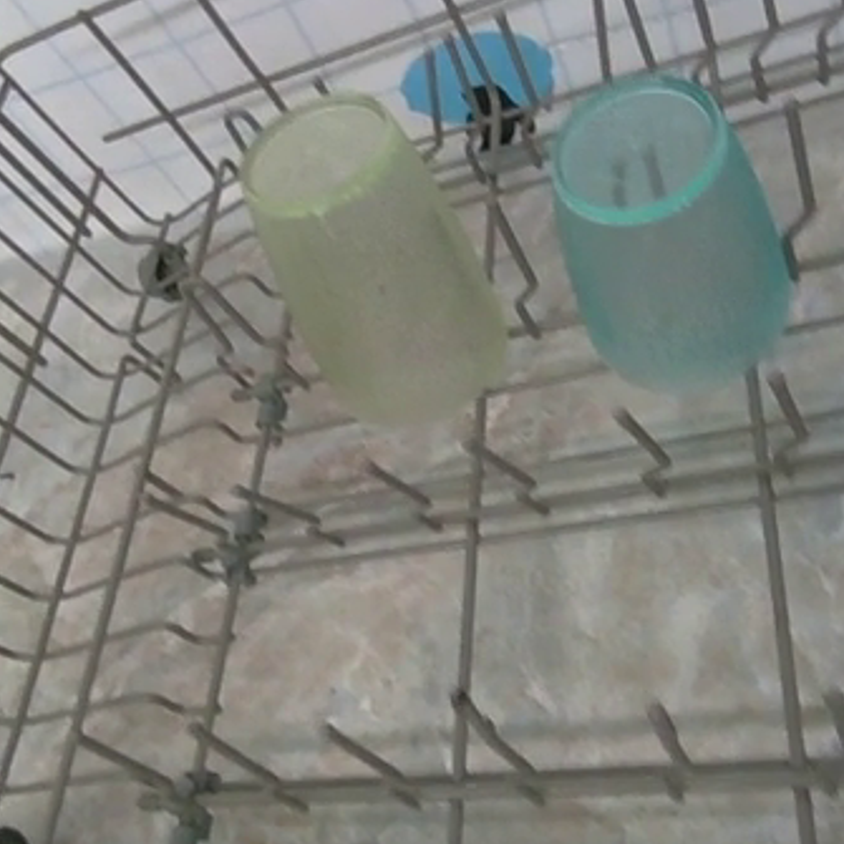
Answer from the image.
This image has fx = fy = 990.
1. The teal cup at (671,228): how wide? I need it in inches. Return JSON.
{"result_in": 2.6}
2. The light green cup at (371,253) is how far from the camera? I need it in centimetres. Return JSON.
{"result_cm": 32.6}
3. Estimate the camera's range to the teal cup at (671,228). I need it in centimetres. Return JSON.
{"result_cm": 29.1}
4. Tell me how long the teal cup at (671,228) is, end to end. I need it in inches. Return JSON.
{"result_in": 4.3}
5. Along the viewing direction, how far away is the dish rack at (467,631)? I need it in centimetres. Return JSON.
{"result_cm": 38.9}
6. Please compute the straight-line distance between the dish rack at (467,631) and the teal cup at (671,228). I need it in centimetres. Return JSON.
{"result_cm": 18.1}
